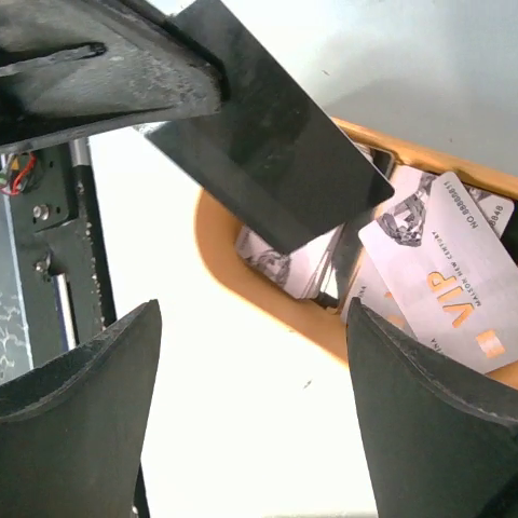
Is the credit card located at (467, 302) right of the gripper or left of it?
Right

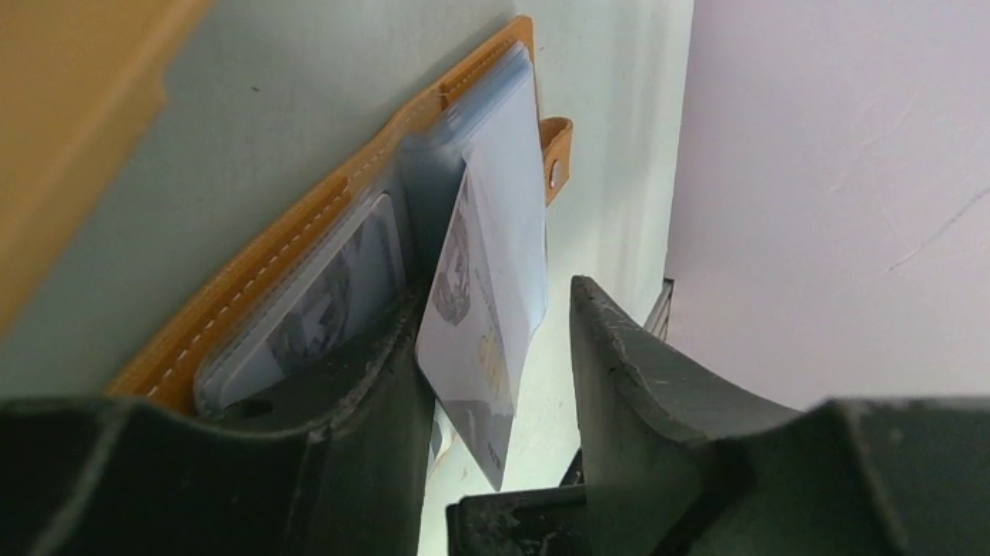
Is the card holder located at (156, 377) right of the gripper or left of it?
Left

